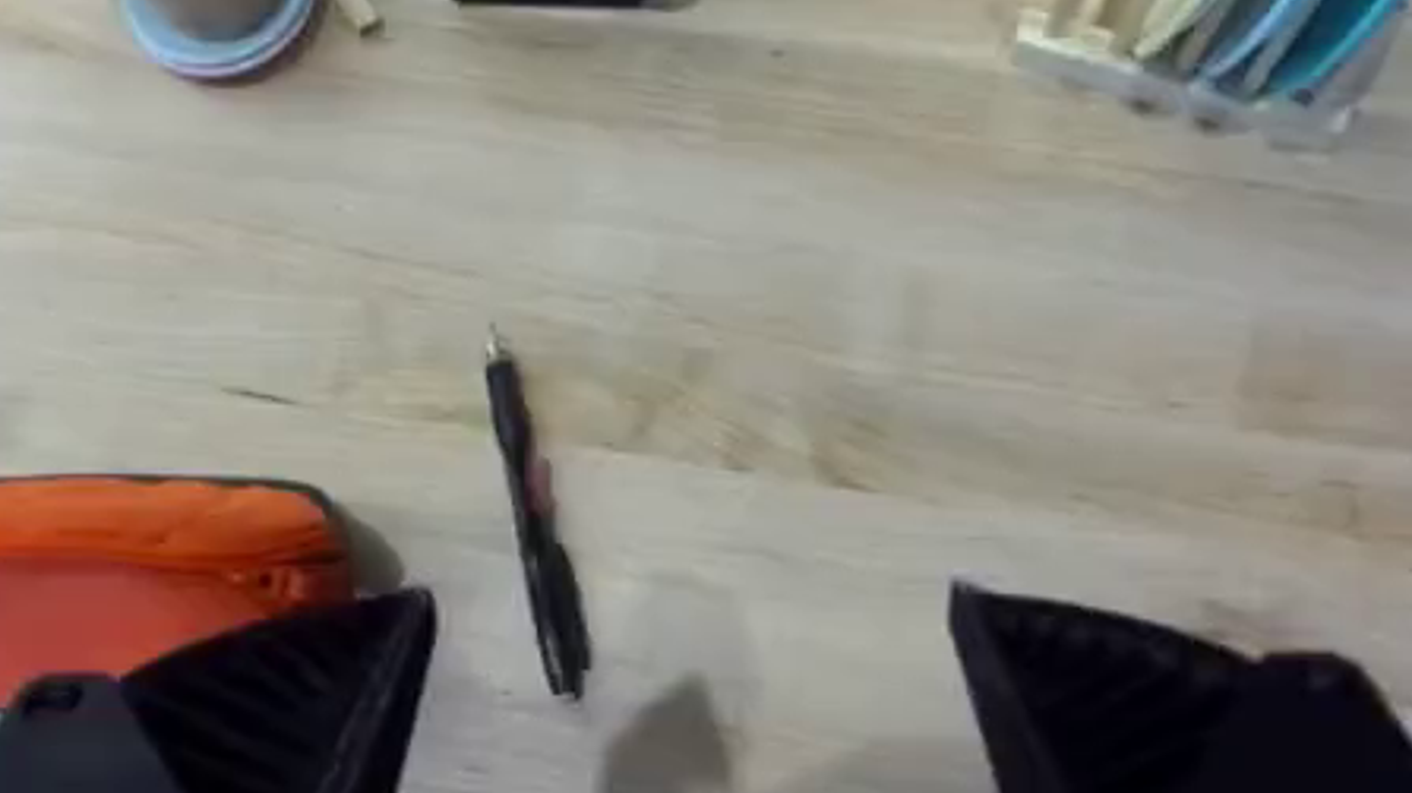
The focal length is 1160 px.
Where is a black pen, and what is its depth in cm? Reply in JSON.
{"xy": [541, 532], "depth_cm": 42.0}
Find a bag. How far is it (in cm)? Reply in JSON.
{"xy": [4, 579], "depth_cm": 35.3}
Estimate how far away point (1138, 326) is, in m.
0.43
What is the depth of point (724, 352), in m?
0.44
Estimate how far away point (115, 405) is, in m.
0.45
